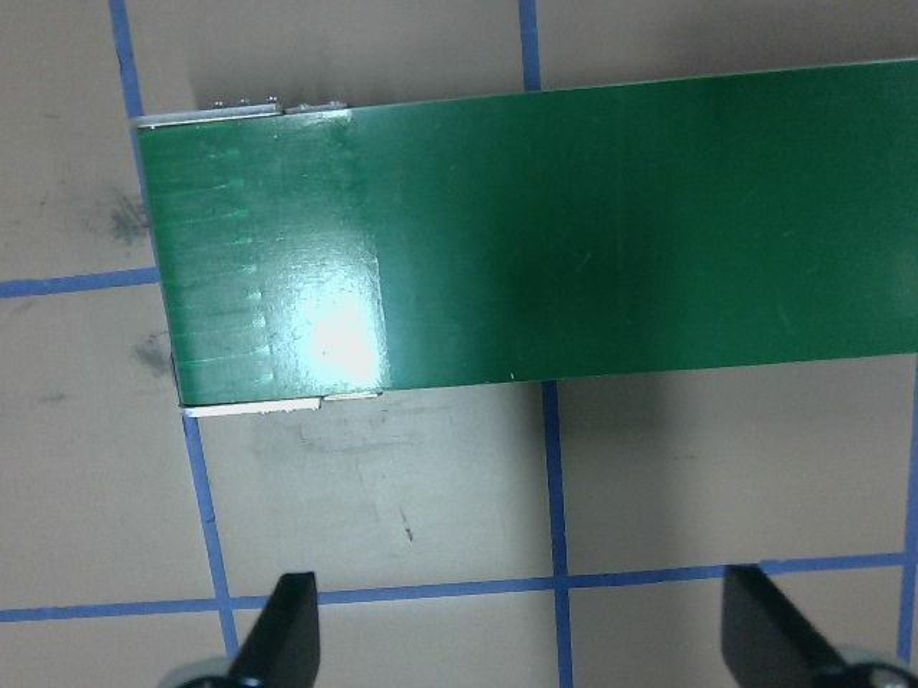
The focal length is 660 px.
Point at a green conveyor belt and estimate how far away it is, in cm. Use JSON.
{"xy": [719, 221], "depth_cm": 35.3}
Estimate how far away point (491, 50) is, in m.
0.40
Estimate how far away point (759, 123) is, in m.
0.34
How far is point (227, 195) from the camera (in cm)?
35.2
